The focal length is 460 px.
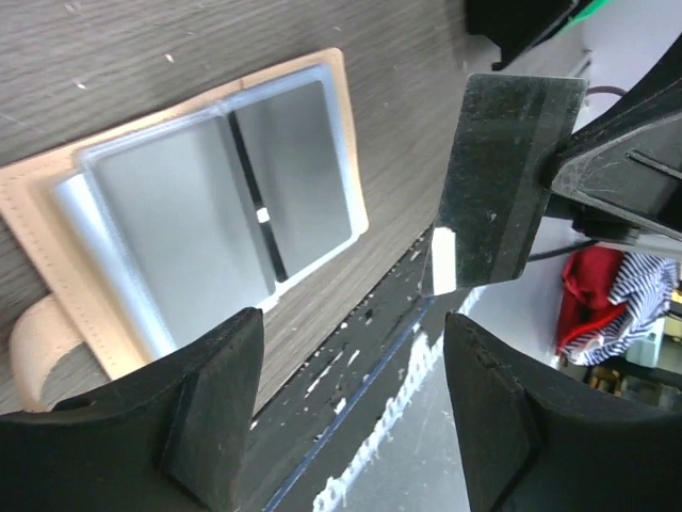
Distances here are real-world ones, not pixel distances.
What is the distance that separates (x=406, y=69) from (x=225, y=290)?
0.606 ft

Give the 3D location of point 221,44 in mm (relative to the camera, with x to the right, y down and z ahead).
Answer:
(-48, -85, 187)

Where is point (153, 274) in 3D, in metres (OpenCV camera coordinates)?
(-0.070, 0.007, 0.175)

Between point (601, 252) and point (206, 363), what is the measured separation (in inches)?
31.92

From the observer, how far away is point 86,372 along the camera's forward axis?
17.1 centimetres

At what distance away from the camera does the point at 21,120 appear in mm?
140

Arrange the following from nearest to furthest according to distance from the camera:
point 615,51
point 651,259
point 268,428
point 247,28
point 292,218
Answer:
point 247,28 → point 292,218 → point 268,428 → point 615,51 → point 651,259

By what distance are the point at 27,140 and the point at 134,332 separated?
7.4 cm

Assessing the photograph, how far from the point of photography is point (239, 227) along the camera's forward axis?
19.9 centimetres

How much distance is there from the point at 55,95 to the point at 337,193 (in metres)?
0.13

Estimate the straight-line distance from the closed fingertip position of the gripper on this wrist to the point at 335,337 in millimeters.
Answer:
143

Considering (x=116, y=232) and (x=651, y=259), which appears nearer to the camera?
(x=116, y=232)

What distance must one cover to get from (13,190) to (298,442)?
206mm

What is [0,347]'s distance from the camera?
0.485 ft

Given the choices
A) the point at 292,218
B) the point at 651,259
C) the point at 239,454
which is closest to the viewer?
the point at 239,454

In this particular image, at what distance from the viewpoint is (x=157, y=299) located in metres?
0.18

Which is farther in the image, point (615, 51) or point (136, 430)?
point (615, 51)

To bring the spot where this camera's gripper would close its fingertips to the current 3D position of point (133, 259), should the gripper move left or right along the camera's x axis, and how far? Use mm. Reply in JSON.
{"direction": "left", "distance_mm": 78}

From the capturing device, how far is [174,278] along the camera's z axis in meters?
0.18

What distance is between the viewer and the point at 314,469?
11.66 inches

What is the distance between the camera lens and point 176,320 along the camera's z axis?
18.7 cm

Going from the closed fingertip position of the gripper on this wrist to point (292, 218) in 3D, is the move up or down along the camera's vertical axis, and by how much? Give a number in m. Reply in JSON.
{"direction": "up", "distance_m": 0.037}

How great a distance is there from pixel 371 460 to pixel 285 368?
14.6 centimetres

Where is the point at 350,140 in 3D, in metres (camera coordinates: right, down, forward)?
(0.005, -0.061, 0.242)

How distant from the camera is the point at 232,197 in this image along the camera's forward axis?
19.4 cm

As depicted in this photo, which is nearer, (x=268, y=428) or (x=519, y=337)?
(x=268, y=428)

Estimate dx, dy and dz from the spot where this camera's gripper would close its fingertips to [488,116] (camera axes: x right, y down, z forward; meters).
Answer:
(0.046, -0.065, 0.002)
